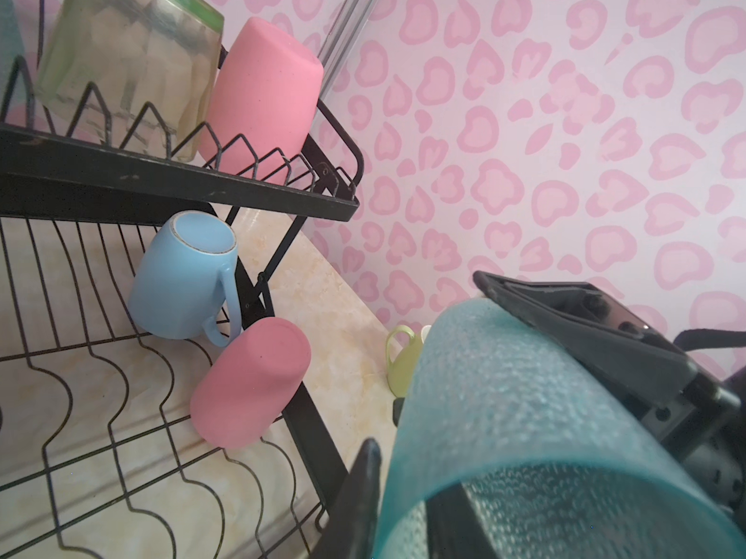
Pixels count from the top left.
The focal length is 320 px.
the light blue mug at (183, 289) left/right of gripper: Left
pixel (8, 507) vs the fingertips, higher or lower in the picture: Lower
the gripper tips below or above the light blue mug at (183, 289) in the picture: Below
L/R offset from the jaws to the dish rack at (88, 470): 23 centimeters to the left
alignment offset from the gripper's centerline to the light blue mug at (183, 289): 20 centimeters to the left; 6 centimeters down
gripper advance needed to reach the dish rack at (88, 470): 8 centimeters
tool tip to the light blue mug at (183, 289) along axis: 19 centimeters
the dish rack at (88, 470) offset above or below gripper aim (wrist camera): 14 centimeters down
